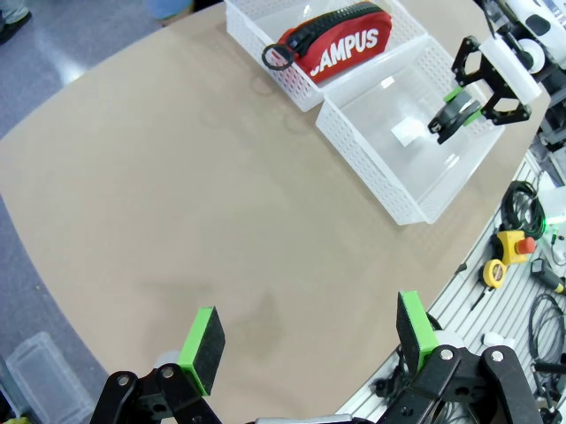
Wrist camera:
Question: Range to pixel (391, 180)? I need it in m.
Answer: About 0.376 m.

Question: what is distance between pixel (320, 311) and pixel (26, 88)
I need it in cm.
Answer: About 183.5 cm.

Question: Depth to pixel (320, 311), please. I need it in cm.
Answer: About 39.2 cm.

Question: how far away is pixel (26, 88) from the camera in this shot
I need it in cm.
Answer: About 121.1 cm.

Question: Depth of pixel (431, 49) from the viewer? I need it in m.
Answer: About 0.477 m.

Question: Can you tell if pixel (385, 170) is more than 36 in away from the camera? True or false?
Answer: False.

